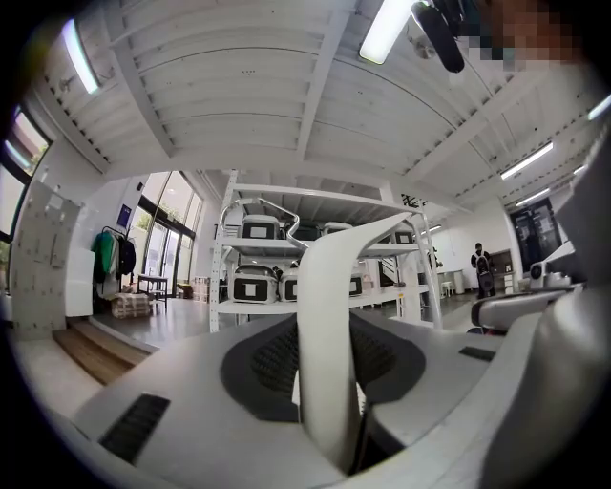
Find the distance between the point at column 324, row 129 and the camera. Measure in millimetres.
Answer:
1459 mm
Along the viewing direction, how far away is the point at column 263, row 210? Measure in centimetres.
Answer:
130.7 cm
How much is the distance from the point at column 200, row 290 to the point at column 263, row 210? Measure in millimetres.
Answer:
3371 mm
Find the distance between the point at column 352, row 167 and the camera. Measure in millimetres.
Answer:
1967 mm
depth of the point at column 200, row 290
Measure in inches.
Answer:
121.4 in
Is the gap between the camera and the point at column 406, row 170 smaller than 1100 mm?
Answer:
no
